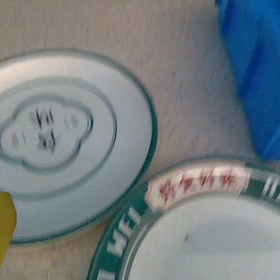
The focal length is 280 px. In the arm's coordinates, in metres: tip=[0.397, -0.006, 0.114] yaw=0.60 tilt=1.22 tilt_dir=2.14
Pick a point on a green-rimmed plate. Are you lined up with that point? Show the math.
Green-rimmed plate: pixel (221, 229)
Spot straight below the gripper: (143, 276)
Error right in the image ≈ 0.052 m
Error up in the image ≈ 0.028 m
Image right, in the arm's axes = (cos(yaw), sin(yaw)) = (cos(0.60), sin(0.60)) = (0.825, 0.565)
Image up, in the arm's axes = (-sin(yaw), cos(yaw)) = (-0.565, 0.825)
Move = error right · image right + error up · image up = 0.052 · (0.825, 0.565) + 0.028 · (-0.565, 0.825) = (0.027, 0.052) m
Target = tip + move = (0.397, -0.006) + (0.027, 0.052) = (0.424, 0.046) m
Distance to move = √(0.027² + 0.052²) = 0.059 m
Lined up (within 0.02 m)? 0.059 ≥ 0.02, so no
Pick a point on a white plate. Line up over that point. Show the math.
White plate: pixel (38, 143)
Spot straight below the gripper: (143, 276)
Error right in the image ≈ -0.088 m
Error up in the image ≈ 0.095 m
Image right, in the arm's axes = (cos(yaw), sin(yaw)) = (cos(0.60), sin(0.60)) = (0.825, 0.565)
Image up, in the arm's axes = (-sin(yaw), cos(yaw)) = (-0.565, 0.825)
Move = error right · image right + error up · image up = -0.088 · (0.825, 0.565) + 0.095 · (-0.565, 0.825) = (-0.126, 0.029) m
Target = tip + move = (0.397, -0.006) + (-0.126, 0.029) = (0.271, 0.023) m
Distance to move = √((-0.126)² + 0.029²) = 0.129 m
Lined up before moving (within 0.02 m)? 0.129 ≥ 0.02, so no
